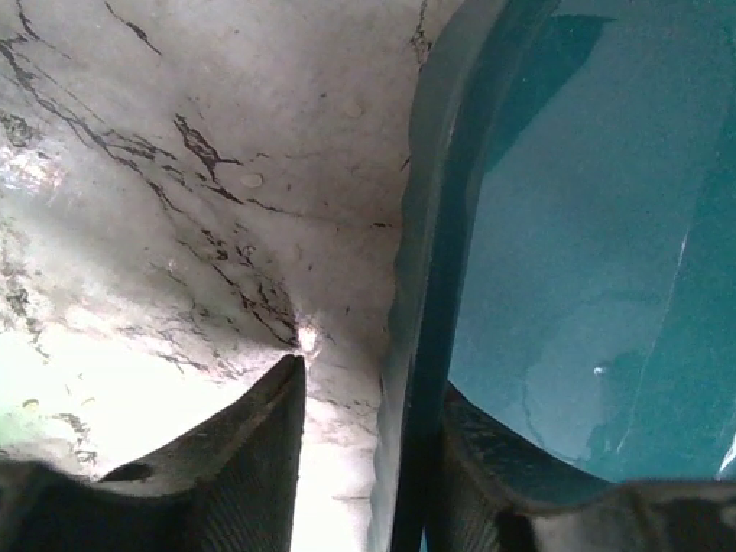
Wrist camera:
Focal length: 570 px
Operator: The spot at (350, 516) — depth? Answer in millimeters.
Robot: 189 millimeters from the camera.
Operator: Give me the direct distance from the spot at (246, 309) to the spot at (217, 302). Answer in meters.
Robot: I get 0.008 meters.
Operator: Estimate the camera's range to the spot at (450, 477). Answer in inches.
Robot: About 3.0 inches.
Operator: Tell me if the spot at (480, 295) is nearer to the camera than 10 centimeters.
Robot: no
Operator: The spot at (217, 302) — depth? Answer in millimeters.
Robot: 148 millimeters or so.
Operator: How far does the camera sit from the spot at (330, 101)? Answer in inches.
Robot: Somewhere near 5.2 inches.
